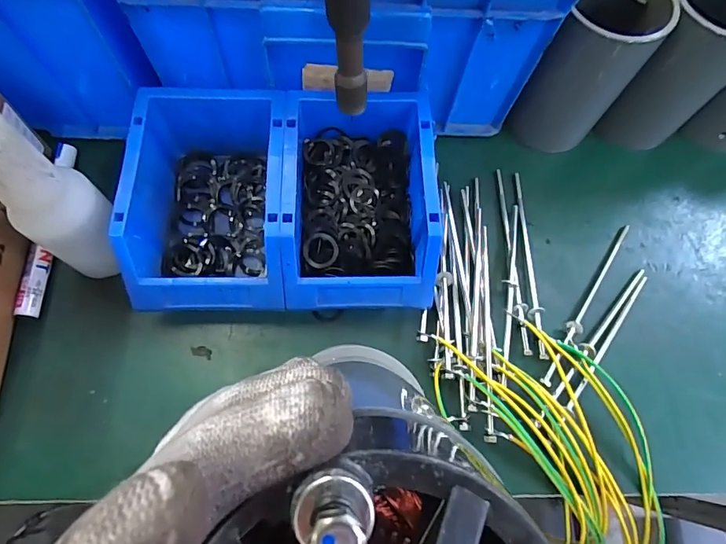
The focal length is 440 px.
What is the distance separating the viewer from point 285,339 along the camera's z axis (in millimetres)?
337

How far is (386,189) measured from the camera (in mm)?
353

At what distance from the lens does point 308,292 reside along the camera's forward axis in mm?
308

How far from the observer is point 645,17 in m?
0.33

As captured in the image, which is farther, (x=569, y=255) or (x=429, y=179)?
(x=569, y=255)

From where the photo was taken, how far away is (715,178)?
1.338 feet

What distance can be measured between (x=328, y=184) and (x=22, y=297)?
0.24 meters

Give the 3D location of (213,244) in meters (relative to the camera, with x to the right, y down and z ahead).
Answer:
(-0.116, -0.021, 0.345)

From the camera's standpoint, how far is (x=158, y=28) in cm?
30.4

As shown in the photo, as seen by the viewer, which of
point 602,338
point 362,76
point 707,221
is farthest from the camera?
point 707,221

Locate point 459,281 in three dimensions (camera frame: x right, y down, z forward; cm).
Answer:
(7.4, 0.7, 34.1)

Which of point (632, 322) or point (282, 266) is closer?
point (282, 266)

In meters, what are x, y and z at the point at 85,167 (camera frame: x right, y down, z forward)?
(-0.240, -0.091, 0.383)

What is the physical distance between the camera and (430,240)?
289 mm

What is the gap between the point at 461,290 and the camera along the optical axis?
33.7cm

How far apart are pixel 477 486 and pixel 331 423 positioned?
0.03 meters

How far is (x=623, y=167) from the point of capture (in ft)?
1.34

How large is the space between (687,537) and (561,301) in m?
1.00

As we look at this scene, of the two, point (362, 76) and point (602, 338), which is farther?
point (602, 338)

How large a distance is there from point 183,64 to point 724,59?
15.73 inches

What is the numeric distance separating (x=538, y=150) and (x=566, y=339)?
0.17m

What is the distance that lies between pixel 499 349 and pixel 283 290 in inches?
6.27

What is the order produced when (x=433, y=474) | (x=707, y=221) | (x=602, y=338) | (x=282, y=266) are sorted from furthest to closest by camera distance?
(x=707, y=221), (x=602, y=338), (x=282, y=266), (x=433, y=474)
